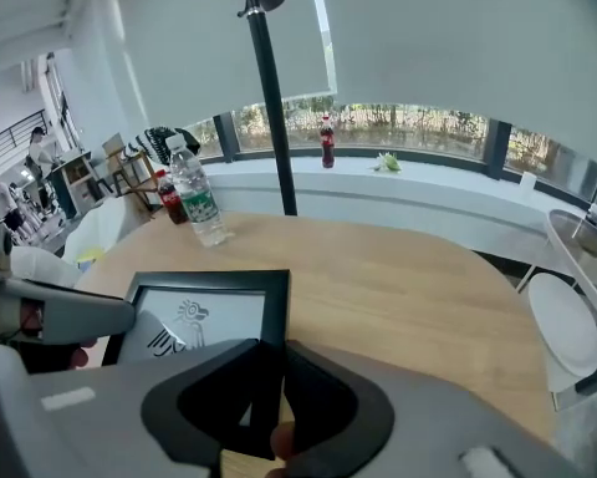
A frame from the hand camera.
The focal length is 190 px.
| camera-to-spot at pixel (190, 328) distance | 11 centimetres |
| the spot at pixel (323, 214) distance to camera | 100 centimetres |
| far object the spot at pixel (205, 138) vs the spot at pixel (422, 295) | the spot at pixel (205, 138) |
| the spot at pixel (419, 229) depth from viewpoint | 82 centimetres |
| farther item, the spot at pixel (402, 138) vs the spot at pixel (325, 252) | the spot at pixel (402, 138) |
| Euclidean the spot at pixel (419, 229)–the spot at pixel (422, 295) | 71 centimetres |
